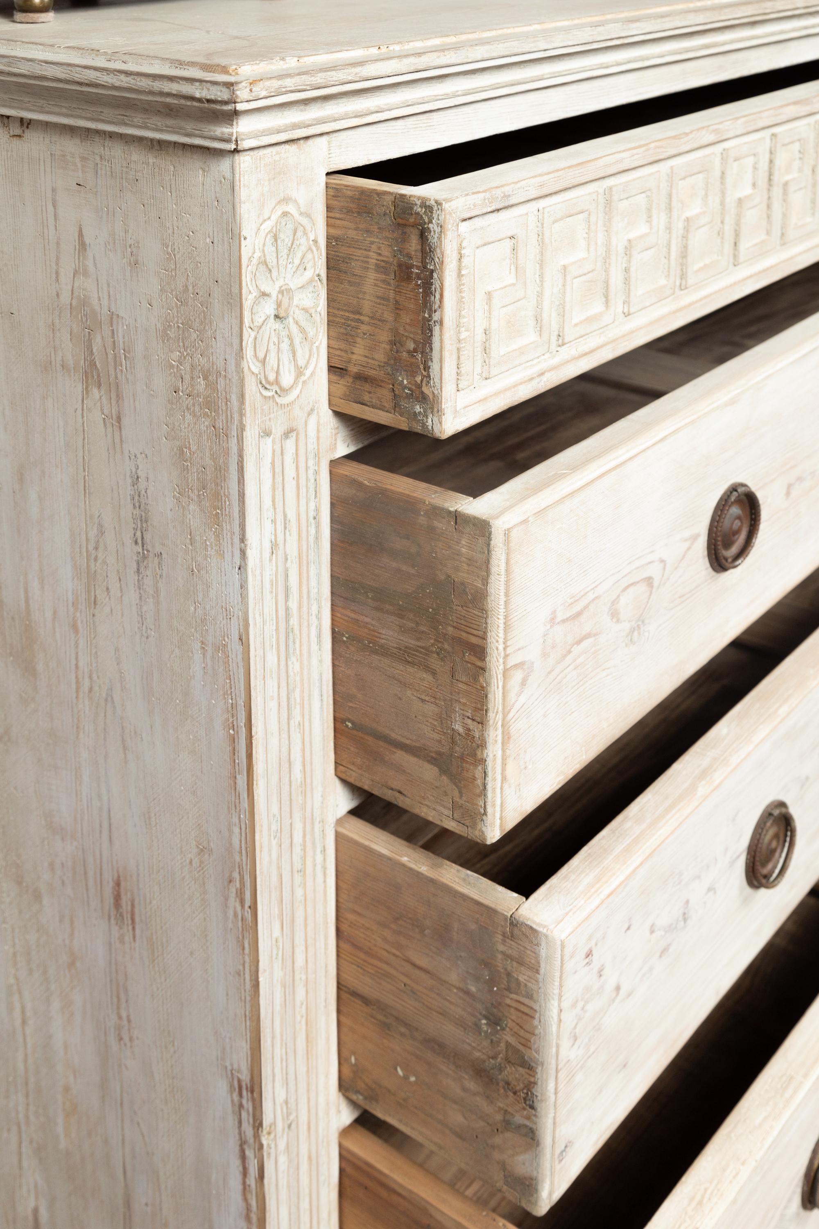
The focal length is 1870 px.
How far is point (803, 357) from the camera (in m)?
1.019
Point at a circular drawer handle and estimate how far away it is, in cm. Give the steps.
Position in the image: (733, 527)
Edges: (722, 570), (744, 483)
Size in pixels = √((744 - 722)² + (570 - 483)²) = 90 px
True size ≈ 4.8 cm
Distance from the camera = focal length × true size / size in pixels = 1870 × 4.8 / 90 = 99.7 cm
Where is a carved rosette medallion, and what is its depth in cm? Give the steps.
Position in the image: (285, 301)
Edges: (280, 400), (288, 200)
Size in pixels = √((288 - 280)² + (400 - 200)²) = 200 px
True size ≈ 8.4 cm
Distance from the camera = focal length × true size / size in pixels = 1870 × 8.4 / 200 = 78.5 cm
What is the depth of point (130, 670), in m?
0.879
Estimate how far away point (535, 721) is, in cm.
86.7
